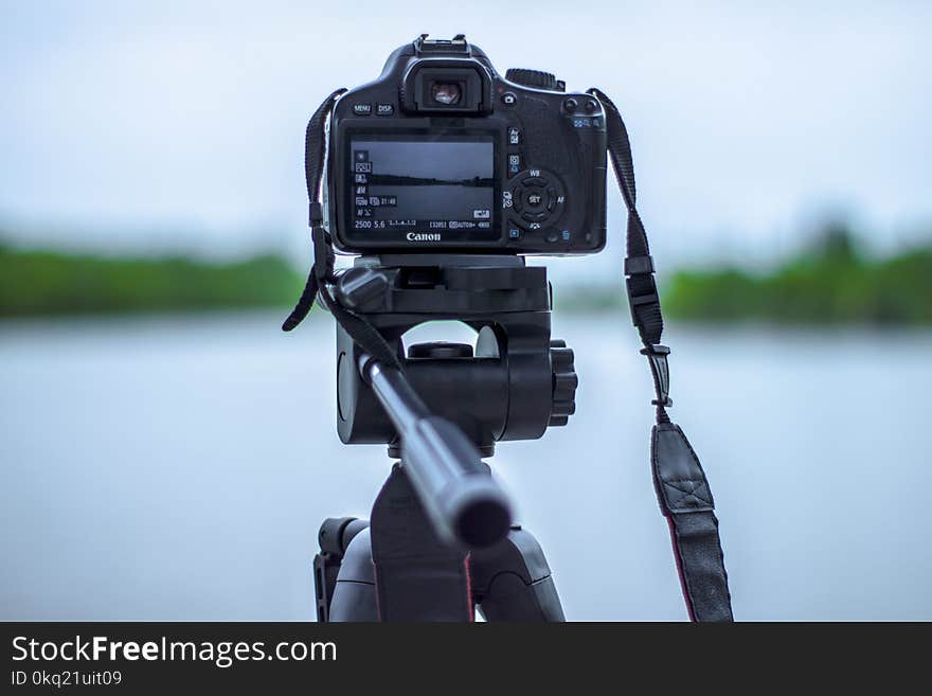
Question: What is the distance between the camera and the camera body located at x=465, y=160?
A: 721 mm
B: 1183 mm
Answer: A: 721 mm

Question: Can you estimate how far the camera mode dial located at x=535, y=79 is from the black strap loop located at x=669, y=436?
A: 129 mm
B: 183 mm
Answer: B: 183 mm

Question: From this vantage point, how far off is pixel x=551, y=130?
A: 479 mm
B: 731 mm
C: 314 mm
Answer: B: 731 mm

Question: Please estimate how far the camera body located at x=465, y=160 lies from pixel x=551, y=130.
A: 28 mm
B: 44 mm
Answer: B: 44 mm

Question: What's the depth to pixel x=384, y=558?
A: 1448 mm
B: 2929 mm
C: 354 mm
D: 716 mm
Answer: D: 716 mm

